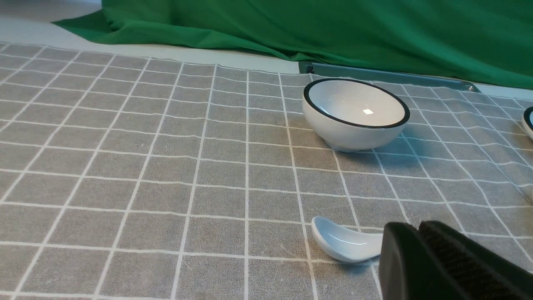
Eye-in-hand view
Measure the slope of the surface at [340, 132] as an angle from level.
~68 deg
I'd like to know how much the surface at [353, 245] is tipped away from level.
~15 deg
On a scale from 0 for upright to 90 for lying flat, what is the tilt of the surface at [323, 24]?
~2 deg
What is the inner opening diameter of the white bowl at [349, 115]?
~10.3 centimetres
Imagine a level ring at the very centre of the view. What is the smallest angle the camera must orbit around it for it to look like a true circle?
~56 deg
